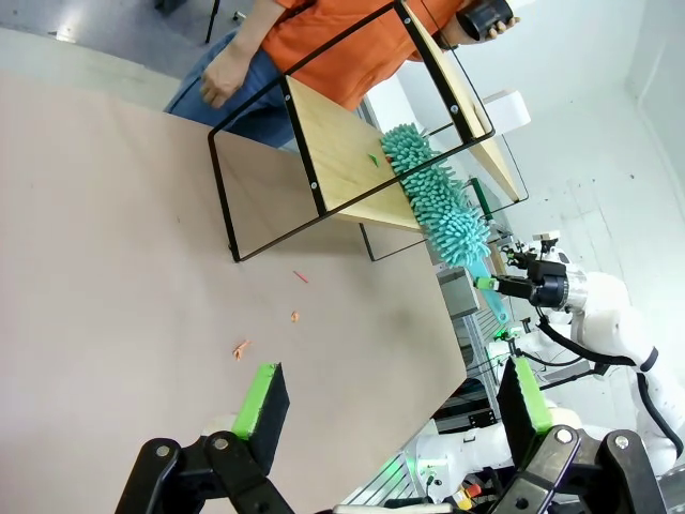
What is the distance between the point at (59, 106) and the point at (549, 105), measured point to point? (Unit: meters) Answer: 3.37
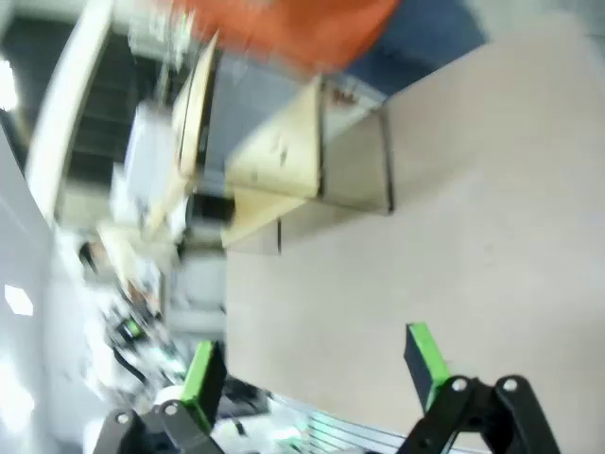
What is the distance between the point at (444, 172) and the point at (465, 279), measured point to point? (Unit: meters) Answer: 0.17
